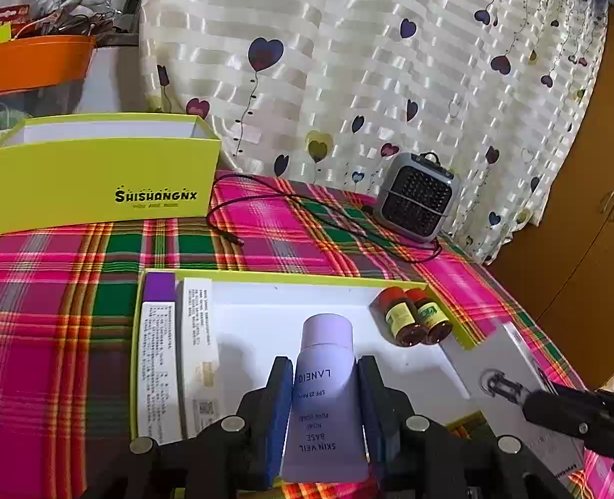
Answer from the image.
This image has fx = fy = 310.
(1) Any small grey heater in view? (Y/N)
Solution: Y
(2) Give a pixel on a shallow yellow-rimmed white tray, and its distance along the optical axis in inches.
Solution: (278,306), 10.2in
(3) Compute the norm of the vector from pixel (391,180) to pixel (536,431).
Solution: 16.6in or so.
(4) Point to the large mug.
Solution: There isn't a large mug in this view.
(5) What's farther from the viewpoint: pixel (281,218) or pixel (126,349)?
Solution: The more distant is pixel (281,218).
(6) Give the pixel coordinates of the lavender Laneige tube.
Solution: (323,409)
